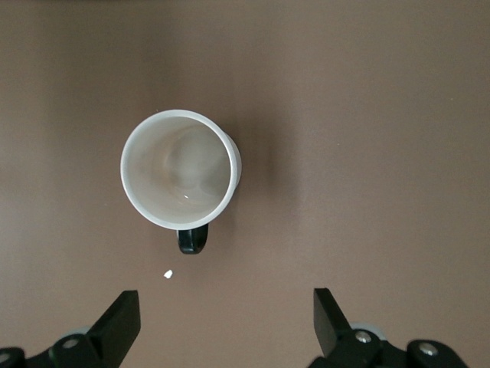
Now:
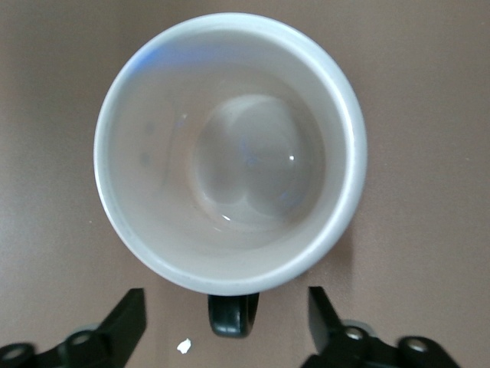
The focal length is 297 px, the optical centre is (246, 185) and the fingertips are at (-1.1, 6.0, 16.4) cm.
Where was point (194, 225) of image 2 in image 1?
[169, 202]
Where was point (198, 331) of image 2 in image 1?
[176, 265]
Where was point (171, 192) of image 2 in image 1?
[155, 185]
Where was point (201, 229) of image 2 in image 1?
[172, 204]
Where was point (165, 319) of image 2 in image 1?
[156, 259]
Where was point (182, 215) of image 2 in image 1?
[162, 197]
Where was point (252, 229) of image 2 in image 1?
[201, 203]
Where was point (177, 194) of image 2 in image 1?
[158, 186]
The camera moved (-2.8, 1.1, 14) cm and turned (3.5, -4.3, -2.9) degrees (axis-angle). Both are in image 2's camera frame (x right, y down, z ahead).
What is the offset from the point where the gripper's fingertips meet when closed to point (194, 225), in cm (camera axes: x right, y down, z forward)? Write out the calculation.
Same point in image 1: (169, 202)
Lens distortion: small
Corrected for the turn = (169, 202) rotated by (-3.5, 4.3, 2.9) degrees = (191, 217)
Disparity in y = 217 - 225 = -8 px, too small to triangulate
Estimated depth ~ 15.4 cm
Right of the camera = (x - centre x) * depth / focal length = (194 - 246) * 15.4 / 297 = -2.7 cm
Down from the camera = (y - centre y) * depth / focal length = (225 - 185) * 15.4 / 297 = 2.1 cm
Offset = (right, down, depth) - fingertips = (-2.7, 2.1, 15.4) - (-1.1, 6.0, 16.4) = (-1.6, -3.9, -1.0) cm
Would closing now pinch that exact spot? no
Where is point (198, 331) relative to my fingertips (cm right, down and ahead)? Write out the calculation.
Same point in image 1: (176, 265)
Lens distortion: small
Corrected for the turn = (176, 265) rotated by (-3.5, 4.3, 2.9) degrees = (194, 280)
Disparity in y = 280 - 331 = -51 px
Pixels from centre = 280 - 185 = 95 px
Depth = (focal length * move down - pixels from centre * move ahead) / disparity = (297 * 1.1 - 95 * 14) / (-51) = (326.7 - 1330) / (-51) = -1003.3 / (-51) = 19.7 cm
Right of the camera = (x - centre x) * depth / focal length = (198 - 246) * 19.7 / 297 = -3.2 cm
Down from the camera = (y - centre y) * depth / focal length = (331 - 185) * 19.7 / 297 = 9.7 cm
Offset = (right, down, depth) - fingertips = (-3.2, 9.7, 19.7) - (-1.1, 6.0, 16.4) = (-2.1, 3.7, 3.3) cm
Would closing now pinch that exact spot? no
